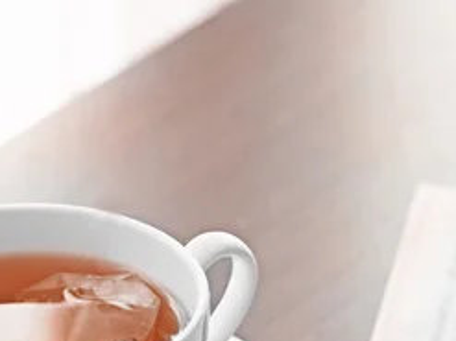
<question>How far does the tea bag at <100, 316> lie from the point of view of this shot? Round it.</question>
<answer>around 68cm</answer>
